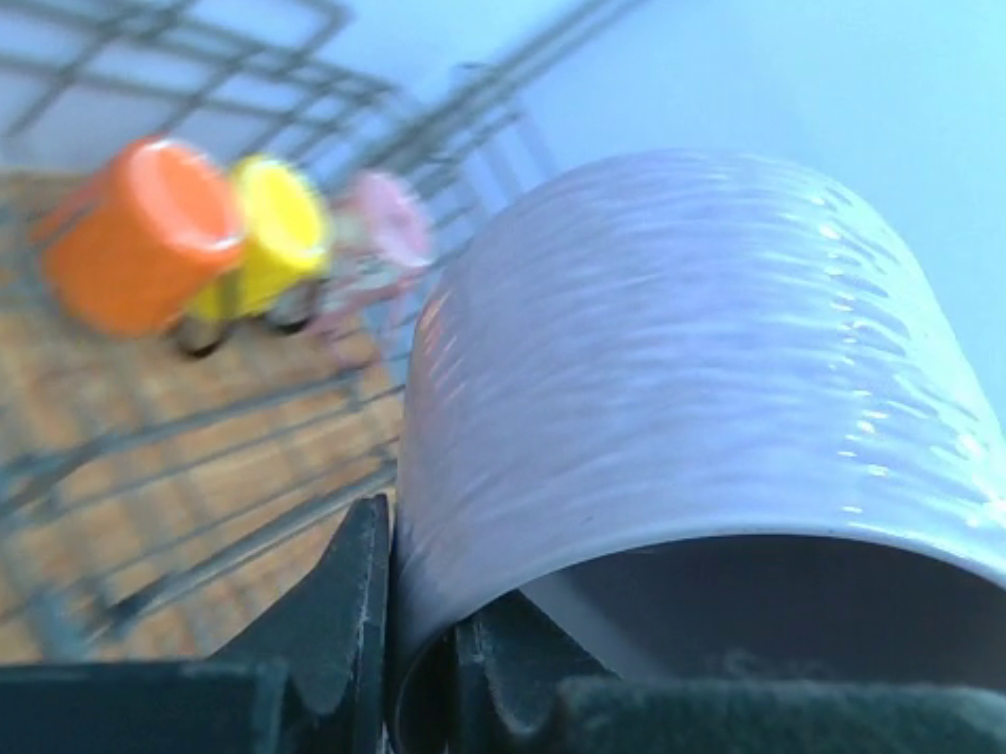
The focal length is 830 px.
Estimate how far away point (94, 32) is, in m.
0.450
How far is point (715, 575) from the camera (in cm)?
15.3
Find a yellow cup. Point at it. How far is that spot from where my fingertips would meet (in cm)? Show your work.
Where the fingertips would meet: at (423, 528), depth ≈ 14.9 cm
Yellow cup: at (284, 248), depth ≈ 52.2 cm
Forward = object depth - fingertip depth = 52.2 - 14.9 = 37.3 cm
Right of the fingertips ≈ -9.0 cm
Down from the fingertips ≈ -13.1 cm
Distance = √(forward² + right² + down²) = √(37.3² + (-9.0)² + (-13.1)²) = 40.5 cm
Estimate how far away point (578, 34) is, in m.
0.726
